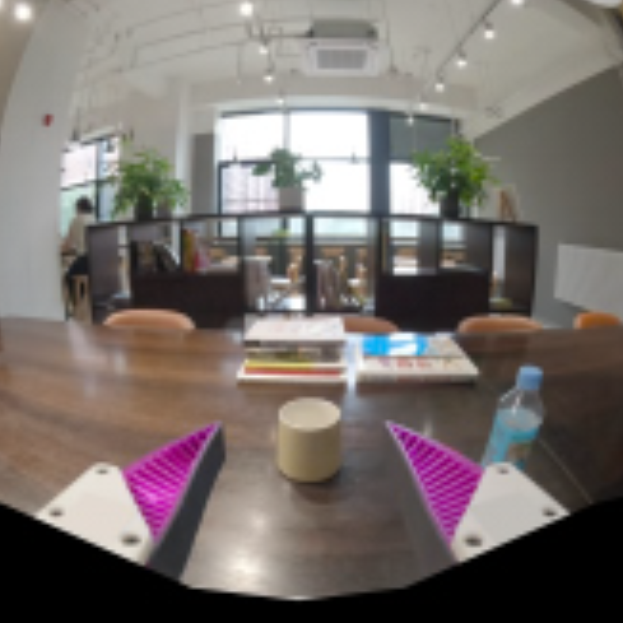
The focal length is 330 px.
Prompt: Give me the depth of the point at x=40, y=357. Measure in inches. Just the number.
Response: 29.6

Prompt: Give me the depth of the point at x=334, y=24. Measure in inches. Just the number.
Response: 105.4

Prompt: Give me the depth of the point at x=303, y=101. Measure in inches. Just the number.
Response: 227.5

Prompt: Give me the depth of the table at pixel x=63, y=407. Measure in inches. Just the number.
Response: 20.5

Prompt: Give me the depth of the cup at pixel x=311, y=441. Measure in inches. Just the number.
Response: 15.5

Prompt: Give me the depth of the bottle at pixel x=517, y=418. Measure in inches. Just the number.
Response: 12.7

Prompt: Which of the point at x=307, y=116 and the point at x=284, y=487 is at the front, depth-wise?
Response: point at x=284, y=487

